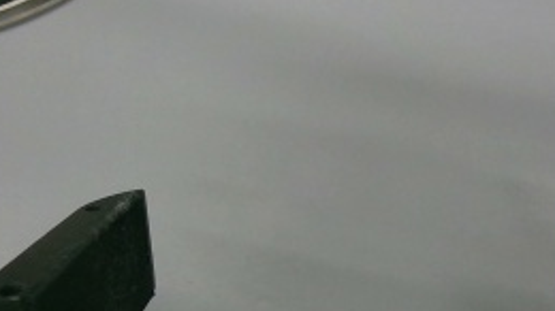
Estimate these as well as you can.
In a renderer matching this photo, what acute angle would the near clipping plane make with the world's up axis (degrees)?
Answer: 57°.
